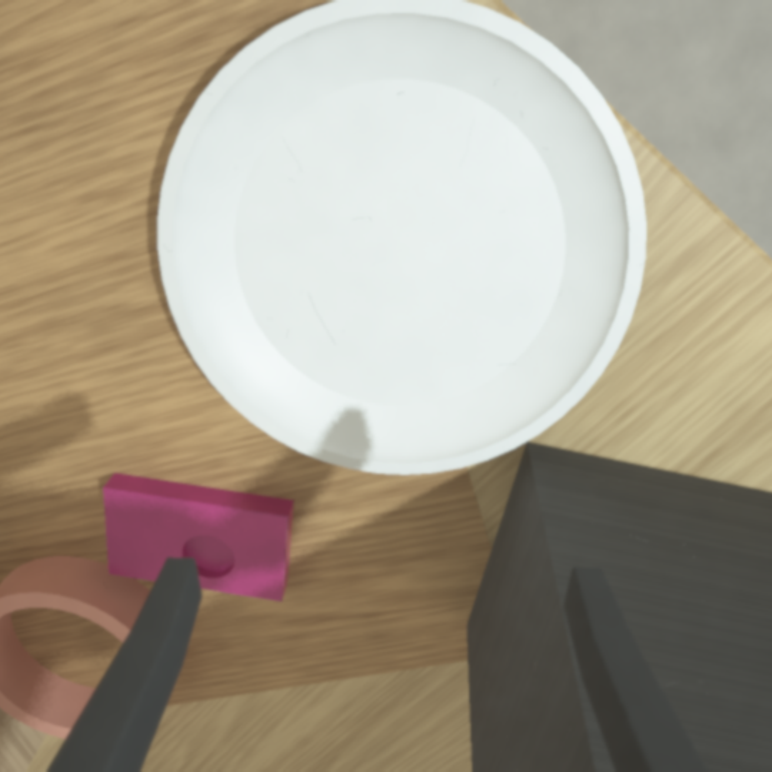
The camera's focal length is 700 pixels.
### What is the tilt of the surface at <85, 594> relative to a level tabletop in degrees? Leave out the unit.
89

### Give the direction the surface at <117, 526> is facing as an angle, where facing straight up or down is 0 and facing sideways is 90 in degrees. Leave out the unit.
0

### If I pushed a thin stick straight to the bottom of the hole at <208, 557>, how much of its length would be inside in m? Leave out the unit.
0.005

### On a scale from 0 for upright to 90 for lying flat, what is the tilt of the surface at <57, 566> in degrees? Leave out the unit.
0

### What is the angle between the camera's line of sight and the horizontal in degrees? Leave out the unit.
64

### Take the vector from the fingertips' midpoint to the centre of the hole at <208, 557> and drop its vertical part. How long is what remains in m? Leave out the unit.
0.125

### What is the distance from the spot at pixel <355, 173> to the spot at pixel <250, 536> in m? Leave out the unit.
0.151

